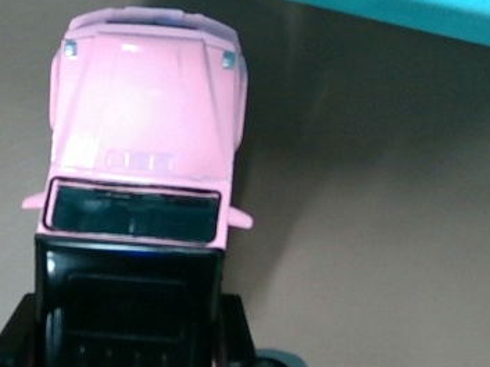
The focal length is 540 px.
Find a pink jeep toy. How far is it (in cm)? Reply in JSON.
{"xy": [149, 82], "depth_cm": 14.1}
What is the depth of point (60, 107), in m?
0.143
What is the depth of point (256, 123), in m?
0.190
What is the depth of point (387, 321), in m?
0.194
